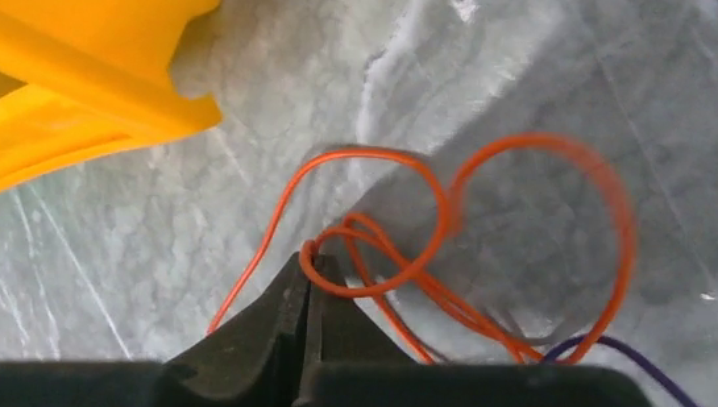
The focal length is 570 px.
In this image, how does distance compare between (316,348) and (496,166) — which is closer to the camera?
(316,348)

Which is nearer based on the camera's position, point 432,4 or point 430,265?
point 432,4

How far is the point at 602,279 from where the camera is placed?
0.373 feet

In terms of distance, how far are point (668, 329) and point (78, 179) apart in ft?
0.632

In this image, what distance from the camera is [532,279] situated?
12.2cm

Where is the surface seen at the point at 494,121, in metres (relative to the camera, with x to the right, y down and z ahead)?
(0.026, -0.016, 0.112)

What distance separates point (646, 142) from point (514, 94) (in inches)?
0.94

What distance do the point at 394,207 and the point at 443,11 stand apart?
0.046 m

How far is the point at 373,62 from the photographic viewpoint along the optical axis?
0.394ft

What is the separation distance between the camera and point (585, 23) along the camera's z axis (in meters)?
0.096

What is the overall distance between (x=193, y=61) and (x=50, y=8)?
5.9cm

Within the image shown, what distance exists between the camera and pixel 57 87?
3.70 inches

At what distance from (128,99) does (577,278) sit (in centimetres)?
9.3

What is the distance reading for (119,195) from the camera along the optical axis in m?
0.197

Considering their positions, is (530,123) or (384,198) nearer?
(530,123)

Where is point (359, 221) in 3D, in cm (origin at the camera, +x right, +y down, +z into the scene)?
(0.0, 0.5, 14.1)

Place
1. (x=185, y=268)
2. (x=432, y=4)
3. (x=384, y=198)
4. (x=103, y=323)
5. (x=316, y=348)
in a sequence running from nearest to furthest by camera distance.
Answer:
(x=316, y=348), (x=432, y=4), (x=384, y=198), (x=185, y=268), (x=103, y=323)

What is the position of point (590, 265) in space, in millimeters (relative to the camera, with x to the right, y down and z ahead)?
(45, 12, 114)

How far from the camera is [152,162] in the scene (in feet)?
0.585

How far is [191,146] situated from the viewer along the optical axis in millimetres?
164

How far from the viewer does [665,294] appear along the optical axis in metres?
0.108

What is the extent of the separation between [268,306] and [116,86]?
0.047 meters

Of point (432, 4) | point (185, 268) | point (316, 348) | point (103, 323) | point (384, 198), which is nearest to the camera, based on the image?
point (316, 348)
